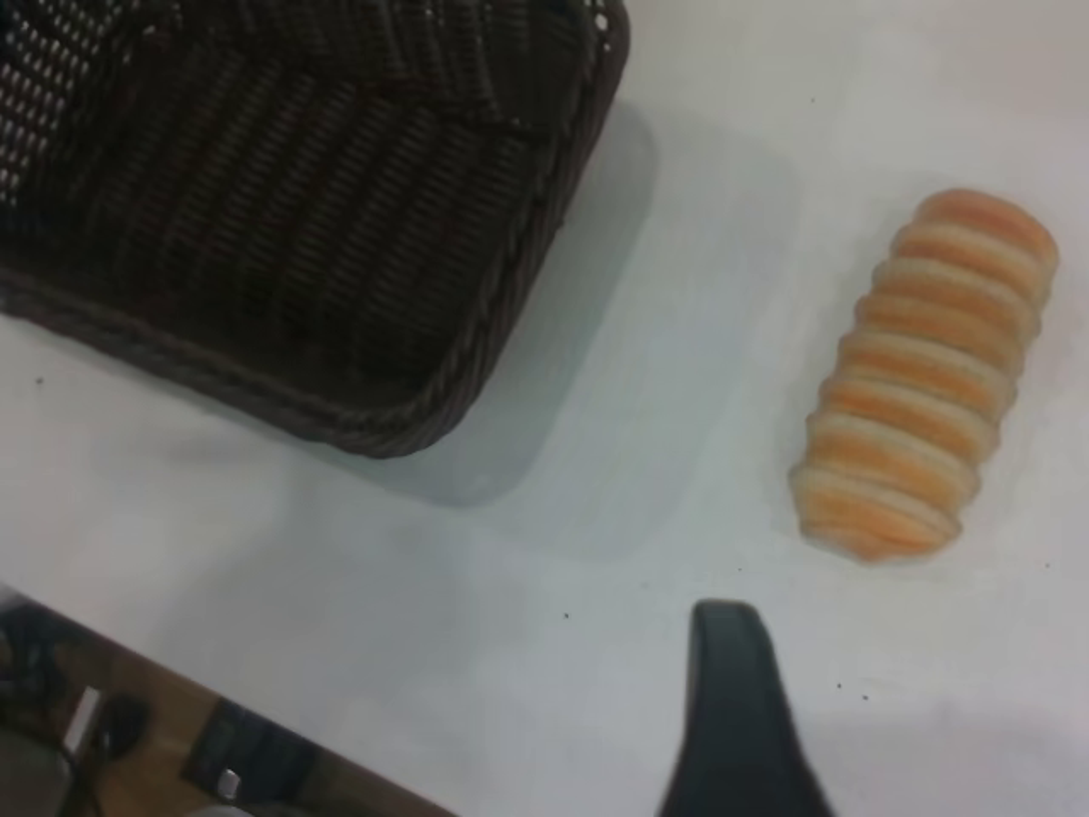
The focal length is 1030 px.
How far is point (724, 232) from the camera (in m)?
0.45
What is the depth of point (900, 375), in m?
0.38
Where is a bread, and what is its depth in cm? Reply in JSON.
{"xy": [921, 390], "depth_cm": 37.5}
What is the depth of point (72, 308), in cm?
37.5
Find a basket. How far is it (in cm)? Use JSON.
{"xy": [290, 205], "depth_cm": 48.5}
